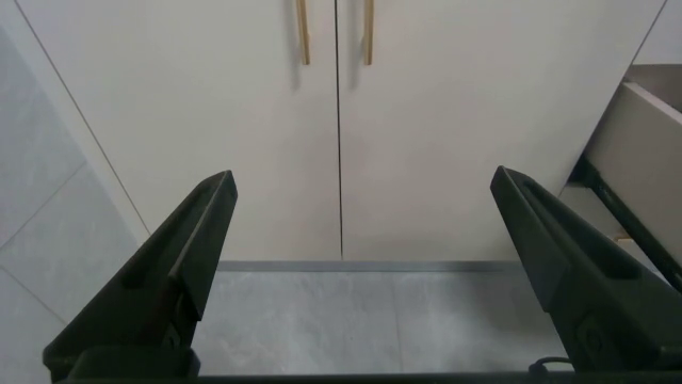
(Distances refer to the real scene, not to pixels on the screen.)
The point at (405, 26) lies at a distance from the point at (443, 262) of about fifty-seven centimetres.
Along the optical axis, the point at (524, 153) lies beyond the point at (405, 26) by thirteen centimetres.
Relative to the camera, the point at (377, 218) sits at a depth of sixty-seven centimetres.
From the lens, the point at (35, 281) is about forty-nine centimetres away.
